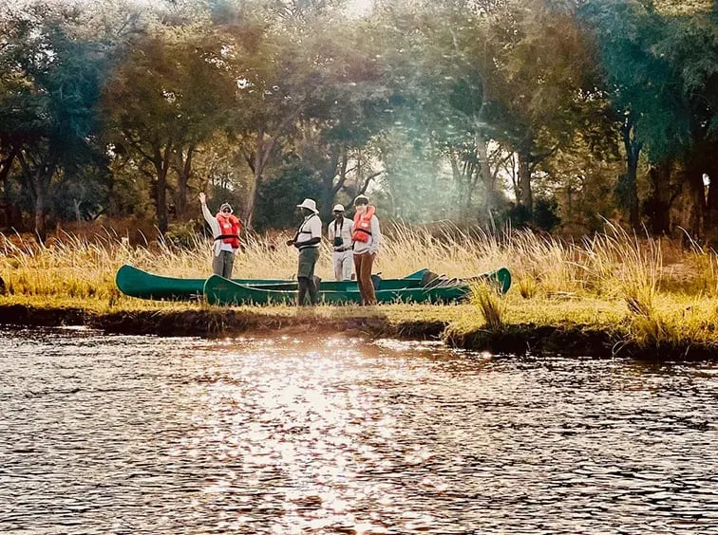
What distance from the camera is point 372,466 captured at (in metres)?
7.75

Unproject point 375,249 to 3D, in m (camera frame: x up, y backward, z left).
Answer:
(0.29, -18.28, -0.26)

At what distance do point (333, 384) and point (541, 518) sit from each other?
5641 mm

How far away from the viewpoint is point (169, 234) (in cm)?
3747

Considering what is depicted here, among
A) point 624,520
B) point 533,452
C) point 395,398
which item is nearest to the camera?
point 624,520

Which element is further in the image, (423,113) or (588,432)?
(423,113)

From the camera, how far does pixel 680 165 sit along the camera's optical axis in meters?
42.0

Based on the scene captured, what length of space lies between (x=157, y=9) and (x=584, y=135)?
798 inches

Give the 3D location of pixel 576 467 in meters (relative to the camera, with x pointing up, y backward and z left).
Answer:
(-1.34, -7.79, -1.45)

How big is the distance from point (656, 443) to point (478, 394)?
281 cm

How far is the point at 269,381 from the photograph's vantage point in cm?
1210

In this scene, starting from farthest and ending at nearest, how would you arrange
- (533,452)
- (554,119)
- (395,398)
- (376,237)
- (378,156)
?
(378,156) > (554,119) > (376,237) > (395,398) > (533,452)

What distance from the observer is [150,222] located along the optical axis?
53938 millimetres

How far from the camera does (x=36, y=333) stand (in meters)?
18.3

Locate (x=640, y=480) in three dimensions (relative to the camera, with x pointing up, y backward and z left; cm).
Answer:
(-135, -736, -178)

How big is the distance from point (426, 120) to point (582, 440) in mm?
38071

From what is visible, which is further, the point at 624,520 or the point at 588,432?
the point at 588,432

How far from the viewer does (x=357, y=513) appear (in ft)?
21.1

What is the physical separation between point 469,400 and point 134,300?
1154 centimetres

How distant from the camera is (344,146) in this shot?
51250mm

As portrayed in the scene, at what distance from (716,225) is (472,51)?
12406 millimetres

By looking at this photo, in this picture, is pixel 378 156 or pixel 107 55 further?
pixel 378 156

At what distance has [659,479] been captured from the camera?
739cm
